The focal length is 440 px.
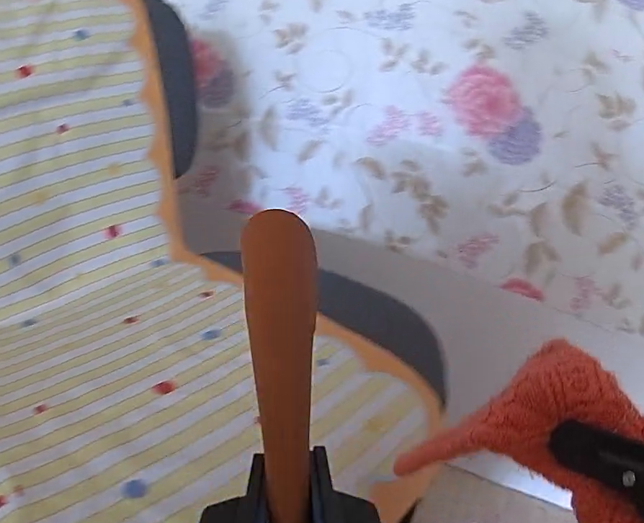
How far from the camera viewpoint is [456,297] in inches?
28.02

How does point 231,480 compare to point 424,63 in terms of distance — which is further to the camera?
point 424,63

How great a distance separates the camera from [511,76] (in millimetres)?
560

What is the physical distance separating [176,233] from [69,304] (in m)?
0.163

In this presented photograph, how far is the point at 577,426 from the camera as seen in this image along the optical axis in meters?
0.137

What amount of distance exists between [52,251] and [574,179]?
2.212 feet

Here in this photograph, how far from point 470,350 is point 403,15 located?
1.827ft

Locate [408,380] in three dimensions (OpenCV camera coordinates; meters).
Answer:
(0.070, 0.093, 0.342)

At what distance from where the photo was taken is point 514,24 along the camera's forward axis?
529 millimetres

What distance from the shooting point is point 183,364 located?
0.335 m

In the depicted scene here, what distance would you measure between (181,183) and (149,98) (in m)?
0.396

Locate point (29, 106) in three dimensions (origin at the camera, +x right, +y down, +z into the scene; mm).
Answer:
(-279, -173, 355)

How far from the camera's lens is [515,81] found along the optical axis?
0.561 meters

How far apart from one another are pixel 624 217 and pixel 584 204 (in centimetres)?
6.8

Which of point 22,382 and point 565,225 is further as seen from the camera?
point 565,225

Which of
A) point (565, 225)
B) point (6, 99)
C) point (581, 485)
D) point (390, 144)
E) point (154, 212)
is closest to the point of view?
point (581, 485)

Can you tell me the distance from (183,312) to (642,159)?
643mm

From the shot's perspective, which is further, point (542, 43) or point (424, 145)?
point (424, 145)

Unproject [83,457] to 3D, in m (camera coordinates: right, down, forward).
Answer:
(-0.151, 0.117, 0.229)

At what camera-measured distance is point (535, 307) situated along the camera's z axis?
2.154 feet

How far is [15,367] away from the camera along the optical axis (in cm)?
30.4

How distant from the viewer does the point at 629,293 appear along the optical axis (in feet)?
1.896

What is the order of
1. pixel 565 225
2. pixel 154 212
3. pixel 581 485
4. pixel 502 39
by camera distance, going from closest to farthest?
pixel 581 485
pixel 154 212
pixel 502 39
pixel 565 225
